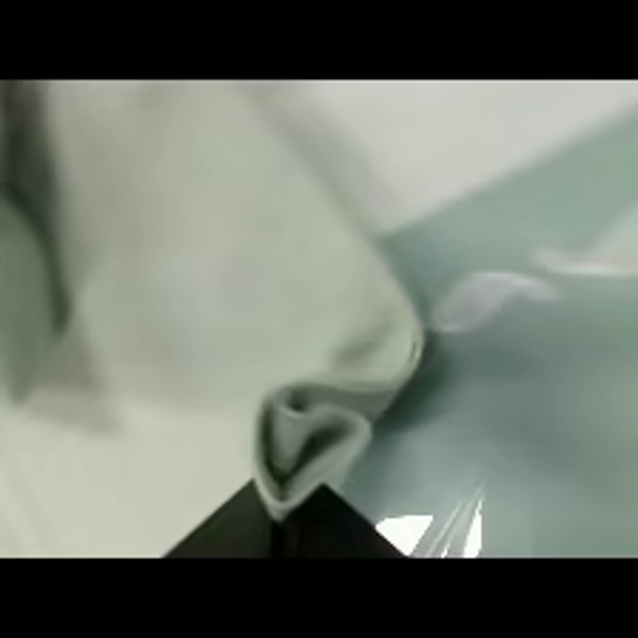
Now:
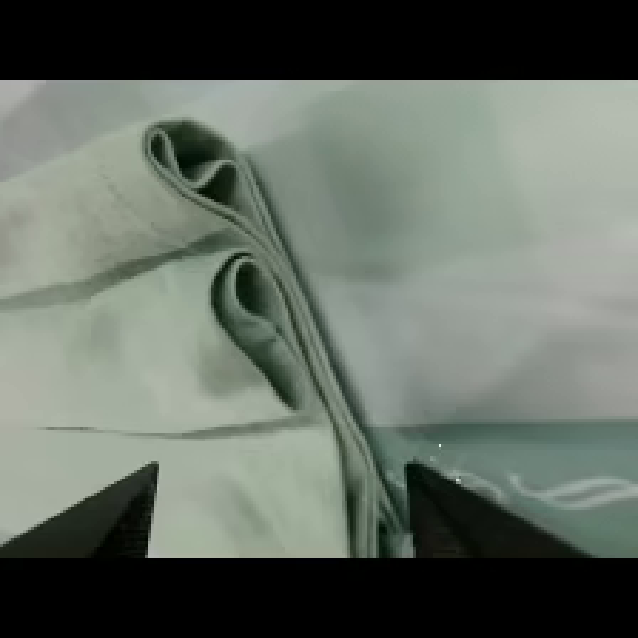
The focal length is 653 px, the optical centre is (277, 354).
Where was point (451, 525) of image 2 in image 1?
on the gripper
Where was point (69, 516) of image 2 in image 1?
on the gripper
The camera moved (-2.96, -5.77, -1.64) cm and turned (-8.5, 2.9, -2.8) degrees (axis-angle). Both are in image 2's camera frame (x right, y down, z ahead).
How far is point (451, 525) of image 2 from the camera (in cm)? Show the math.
Match in image 1: it moves with the camera, so can't triangulate
Depth ≈ 16.0 cm
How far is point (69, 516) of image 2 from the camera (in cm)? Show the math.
Match in image 1: it moves with the camera, so can't triangulate
Depth ≈ 15.1 cm
